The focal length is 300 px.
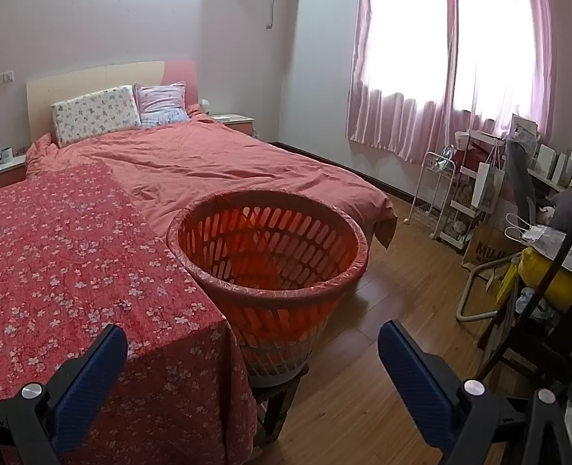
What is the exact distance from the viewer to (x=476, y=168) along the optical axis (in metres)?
1.596

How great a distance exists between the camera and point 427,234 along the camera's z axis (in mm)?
1987

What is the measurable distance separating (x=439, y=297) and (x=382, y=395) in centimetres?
71.0

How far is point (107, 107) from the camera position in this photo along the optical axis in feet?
5.838

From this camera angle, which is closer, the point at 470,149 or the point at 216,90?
the point at 470,149

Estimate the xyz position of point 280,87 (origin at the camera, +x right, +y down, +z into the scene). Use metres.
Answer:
(-0.028, -1.603, 3.081)

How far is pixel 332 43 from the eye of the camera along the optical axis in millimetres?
2469

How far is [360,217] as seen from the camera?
1.168 metres

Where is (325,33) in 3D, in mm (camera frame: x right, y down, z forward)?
(436, -1936, 2480)

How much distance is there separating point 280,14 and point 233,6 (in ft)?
1.926

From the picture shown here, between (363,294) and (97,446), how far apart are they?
4.307 ft

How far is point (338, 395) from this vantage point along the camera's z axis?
906mm

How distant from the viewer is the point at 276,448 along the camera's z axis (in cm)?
72.3

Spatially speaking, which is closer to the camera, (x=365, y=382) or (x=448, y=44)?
(x=365, y=382)

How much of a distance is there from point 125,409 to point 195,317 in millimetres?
106

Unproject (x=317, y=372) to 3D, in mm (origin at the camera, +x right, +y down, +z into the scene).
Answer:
(118, 489, 989)

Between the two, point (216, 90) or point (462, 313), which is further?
point (216, 90)

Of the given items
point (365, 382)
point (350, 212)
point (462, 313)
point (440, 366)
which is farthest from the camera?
point (462, 313)

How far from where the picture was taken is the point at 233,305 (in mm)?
302

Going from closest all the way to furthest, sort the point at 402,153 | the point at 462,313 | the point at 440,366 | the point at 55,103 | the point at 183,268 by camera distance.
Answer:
the point at 440,366, the point at 183,268, the point at 462,313, the point at 55,103, the point at 402,153

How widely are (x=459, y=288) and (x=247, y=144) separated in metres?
1.475

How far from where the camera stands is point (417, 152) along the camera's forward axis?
2153mm

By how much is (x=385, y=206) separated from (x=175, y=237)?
3.543 feet
